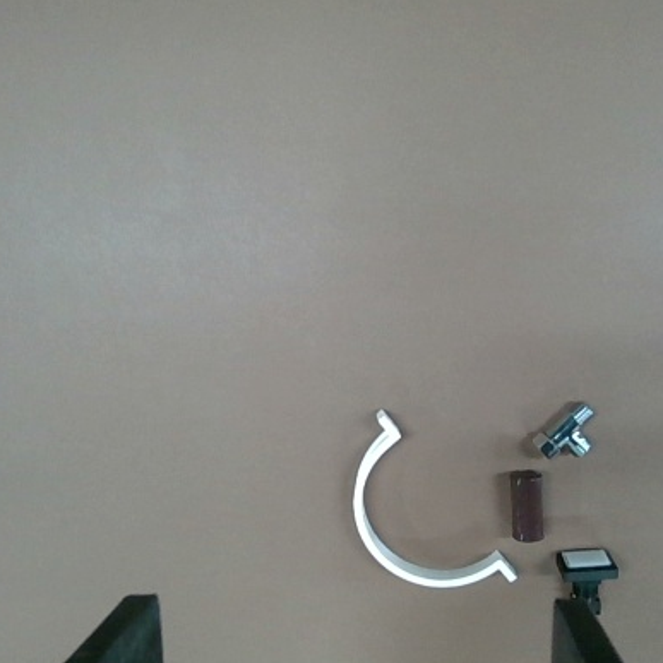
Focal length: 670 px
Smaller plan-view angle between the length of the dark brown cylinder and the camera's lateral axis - 88°
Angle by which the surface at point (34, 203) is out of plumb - 90°
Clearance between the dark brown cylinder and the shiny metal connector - 0.7 inches
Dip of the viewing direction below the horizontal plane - 83°
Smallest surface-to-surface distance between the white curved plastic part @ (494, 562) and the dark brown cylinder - 0.8 inches
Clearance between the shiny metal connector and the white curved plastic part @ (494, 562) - 3.7 inches
